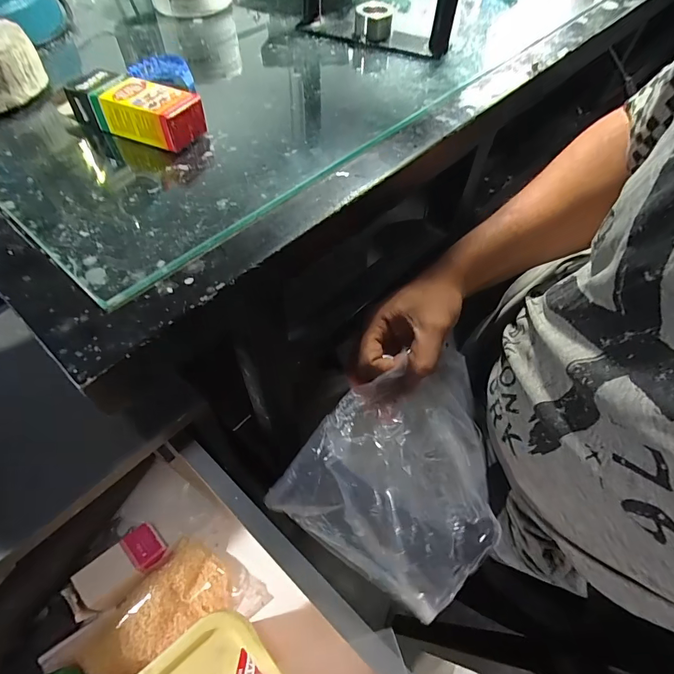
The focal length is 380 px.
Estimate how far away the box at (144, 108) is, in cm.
29.1
